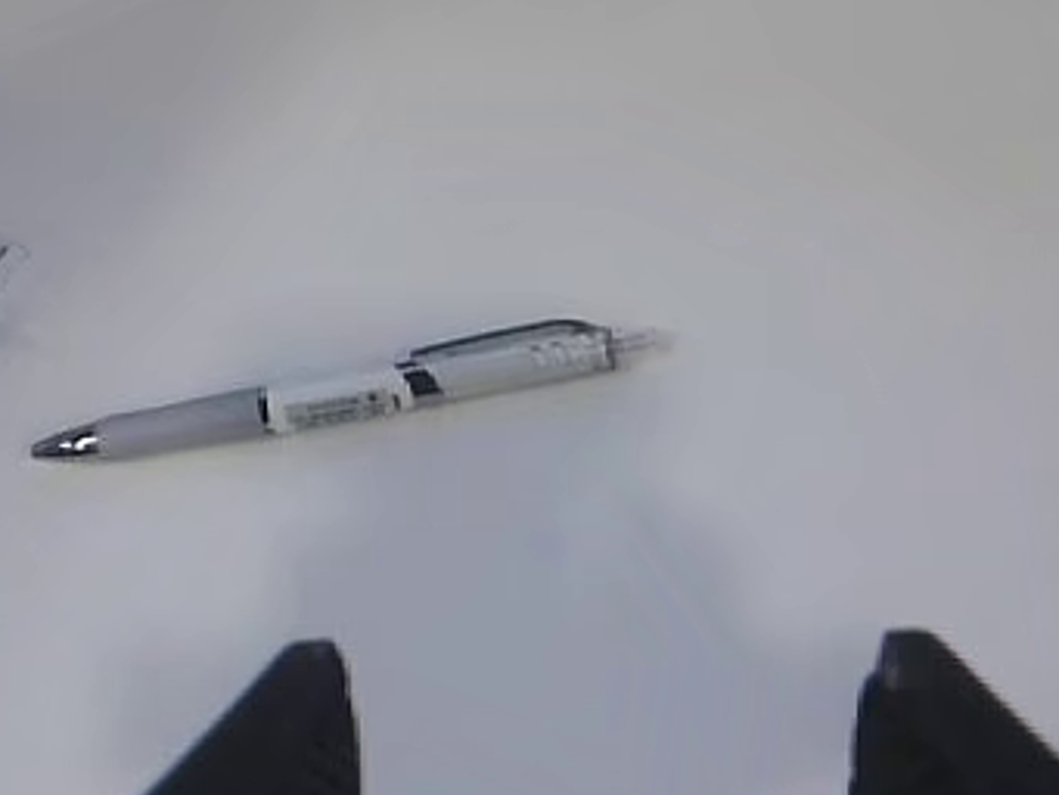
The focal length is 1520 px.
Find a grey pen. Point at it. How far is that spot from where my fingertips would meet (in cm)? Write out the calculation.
Where the fingertips would meet: pixel (597, 679), depth ≈ 12.1 cm
Grey pen: pixel (532, 355), depth ≈ 36.4 cm
Ahead = object depth - fingertip depth = 36.4 - 12.1 = 24.3 cm
Right of the fingertips ≈ -1.8 cm
Down from the fingertips ≈ -2.6 cm
Total distance = √(ahead² + right² + down²) = √(24.3² + (-1.8)² + (-2.6)²) = 24.5 cm
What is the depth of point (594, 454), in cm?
36.3
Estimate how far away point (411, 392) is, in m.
0.363
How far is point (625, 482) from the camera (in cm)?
36.0
